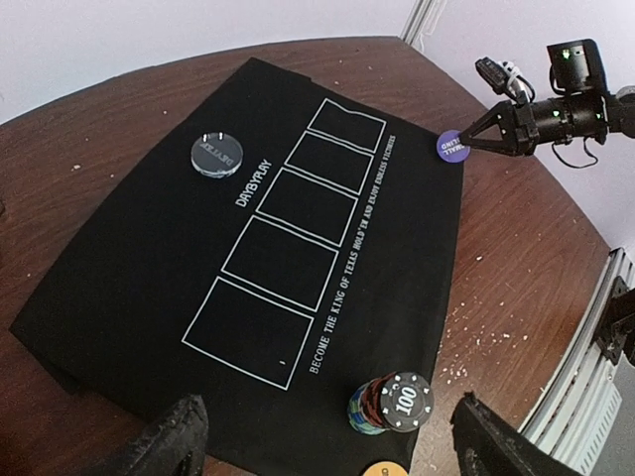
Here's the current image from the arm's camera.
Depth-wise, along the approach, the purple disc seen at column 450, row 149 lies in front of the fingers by 38.8 cm.
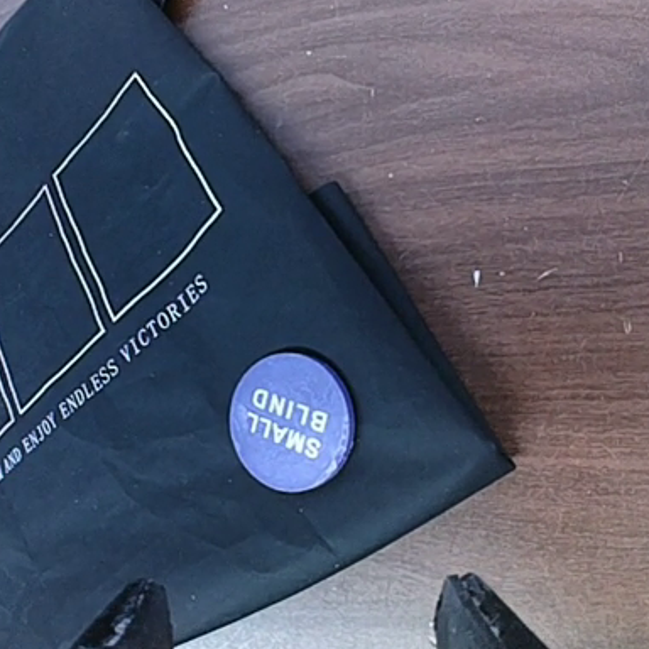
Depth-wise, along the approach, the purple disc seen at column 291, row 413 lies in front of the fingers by 9.4 cm.
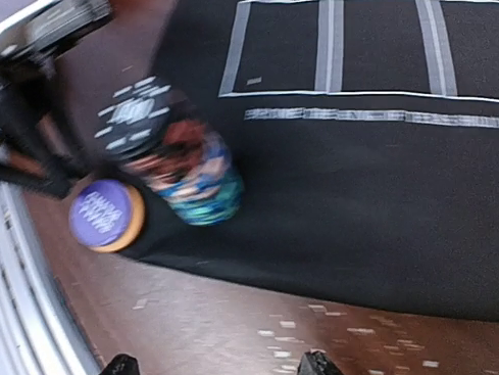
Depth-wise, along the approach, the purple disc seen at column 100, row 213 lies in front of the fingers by 13.9 cm.
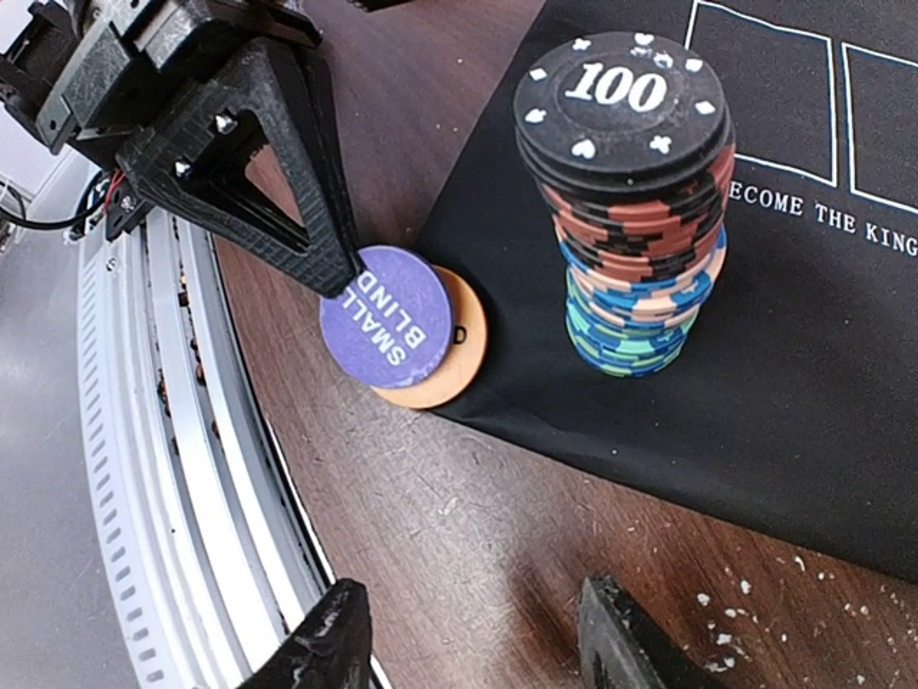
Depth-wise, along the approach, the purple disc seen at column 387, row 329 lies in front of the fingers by 7.8 cm.
